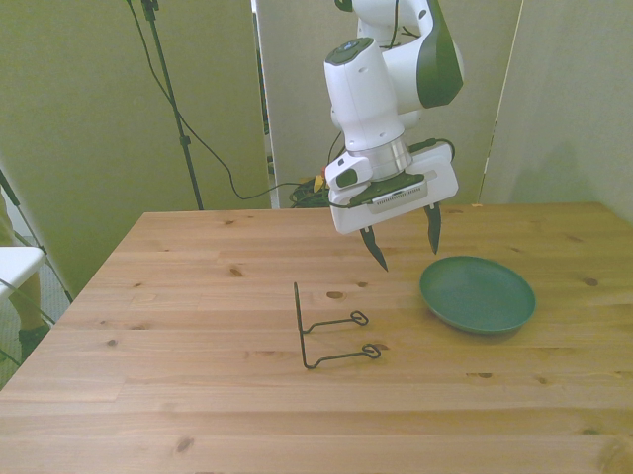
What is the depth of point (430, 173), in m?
0.579
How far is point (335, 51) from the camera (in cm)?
51.4
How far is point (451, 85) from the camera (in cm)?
53.7
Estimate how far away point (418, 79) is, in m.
0.537
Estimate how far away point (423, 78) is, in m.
0.534
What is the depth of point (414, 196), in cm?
59.2
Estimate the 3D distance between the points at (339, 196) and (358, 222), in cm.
5.9
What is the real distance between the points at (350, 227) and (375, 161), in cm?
12.0
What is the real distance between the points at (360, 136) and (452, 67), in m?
0.156
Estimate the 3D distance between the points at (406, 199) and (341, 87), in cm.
19.7
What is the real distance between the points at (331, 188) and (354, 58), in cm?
17.5
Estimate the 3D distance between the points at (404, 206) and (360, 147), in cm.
12.5
